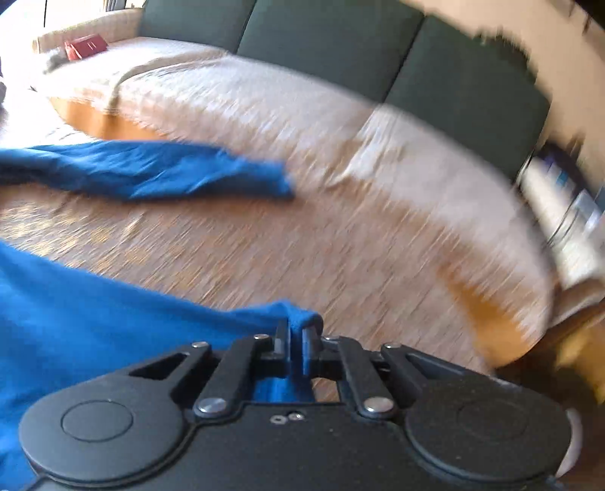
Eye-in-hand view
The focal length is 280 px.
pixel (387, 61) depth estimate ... 76.4 cm.
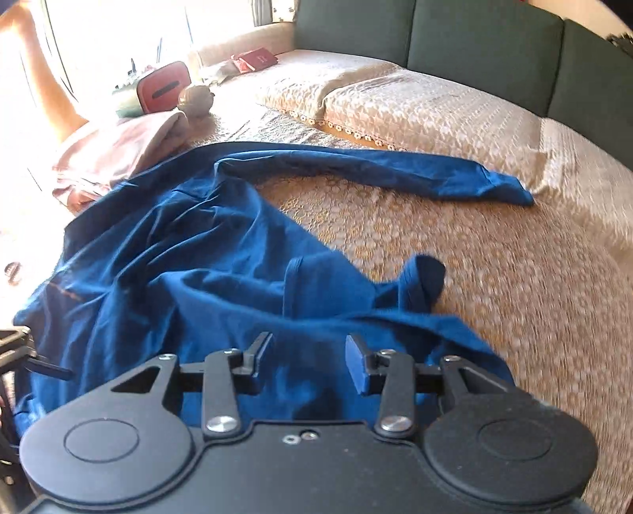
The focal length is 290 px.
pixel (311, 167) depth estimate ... 39.2 cm.
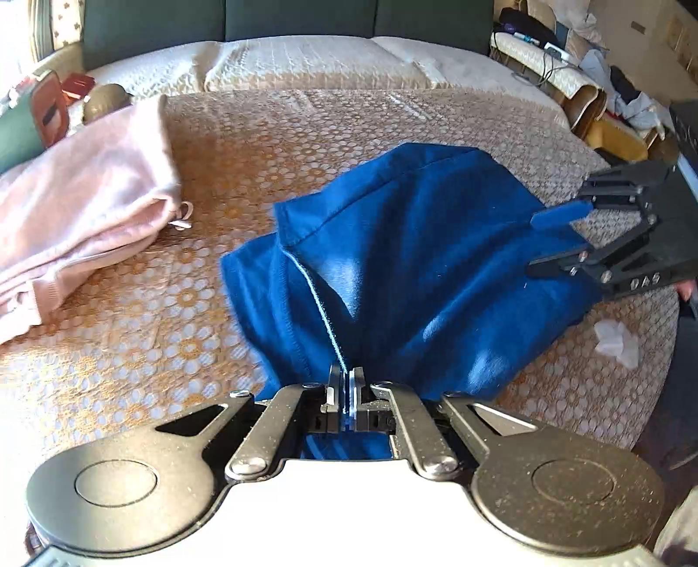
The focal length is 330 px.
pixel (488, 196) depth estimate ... 27.9 cm.
